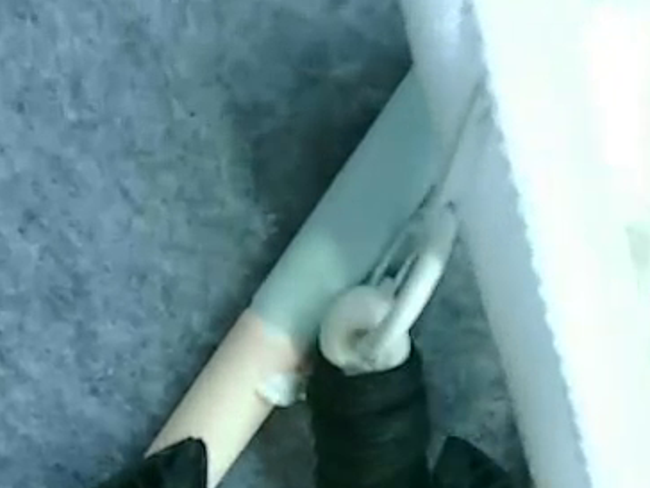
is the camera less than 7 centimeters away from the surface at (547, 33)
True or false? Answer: False
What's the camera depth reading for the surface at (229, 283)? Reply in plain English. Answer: Close to 12.3 centimeters.
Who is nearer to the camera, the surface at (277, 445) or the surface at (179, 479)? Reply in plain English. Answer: Should be the surface at (179, 479).
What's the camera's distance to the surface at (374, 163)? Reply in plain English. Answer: Somewhere near 11.6 centimeters.
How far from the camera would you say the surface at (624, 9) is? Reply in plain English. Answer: Its depth is about 11.8 centimeters.
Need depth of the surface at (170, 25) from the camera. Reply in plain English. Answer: 11.5 centimeters from the camera.
